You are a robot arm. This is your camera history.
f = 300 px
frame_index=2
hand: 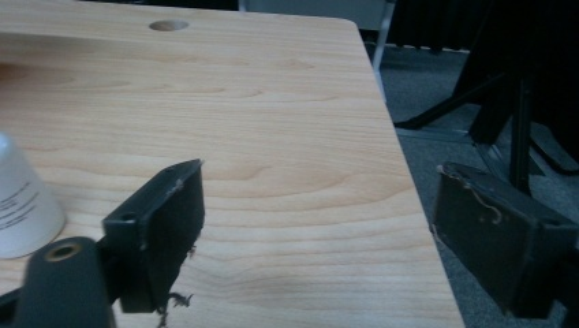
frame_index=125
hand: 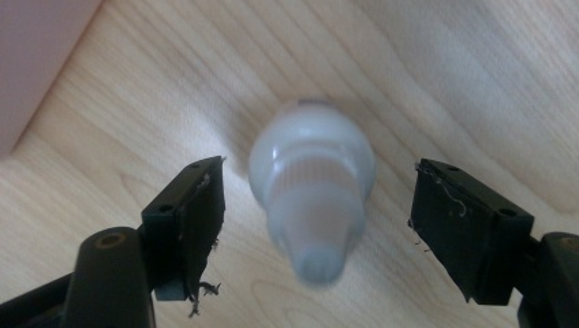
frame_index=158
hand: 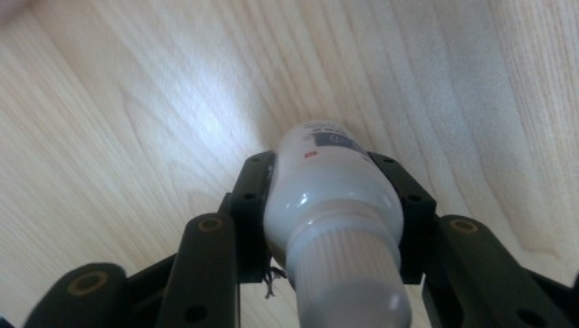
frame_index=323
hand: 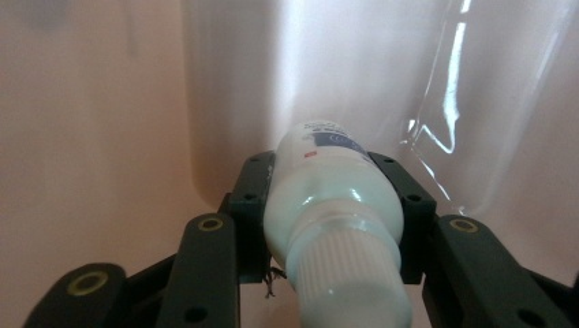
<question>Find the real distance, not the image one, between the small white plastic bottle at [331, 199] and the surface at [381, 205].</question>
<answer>1.3 centimetres</answer>
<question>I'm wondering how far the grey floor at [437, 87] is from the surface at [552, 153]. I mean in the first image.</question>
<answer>56.8 centimetres</answer>
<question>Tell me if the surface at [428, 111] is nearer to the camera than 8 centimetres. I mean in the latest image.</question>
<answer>nope</answer>
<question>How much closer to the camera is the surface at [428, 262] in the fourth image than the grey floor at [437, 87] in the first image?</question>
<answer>141.4 centimetres</answer>
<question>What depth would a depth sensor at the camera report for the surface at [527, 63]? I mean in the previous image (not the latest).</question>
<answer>10.6 centimetres</answer>
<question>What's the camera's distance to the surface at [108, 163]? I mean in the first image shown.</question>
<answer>18.0 centimetres</answer>
